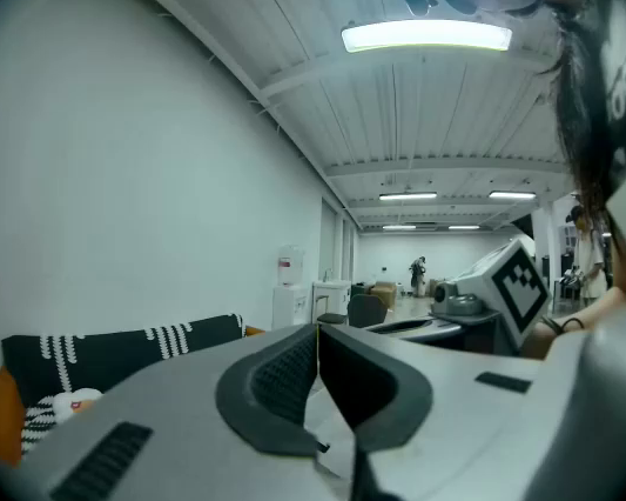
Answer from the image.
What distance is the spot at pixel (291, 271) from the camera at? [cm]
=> about 202.0 cm
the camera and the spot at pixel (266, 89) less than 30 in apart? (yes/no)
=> no
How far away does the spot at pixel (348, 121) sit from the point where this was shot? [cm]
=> about 194.2 cm
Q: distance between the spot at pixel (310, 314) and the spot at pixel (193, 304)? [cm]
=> about 207.2 cm
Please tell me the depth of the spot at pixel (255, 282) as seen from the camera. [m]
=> about 1.752 m
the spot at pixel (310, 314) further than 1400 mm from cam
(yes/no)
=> yes
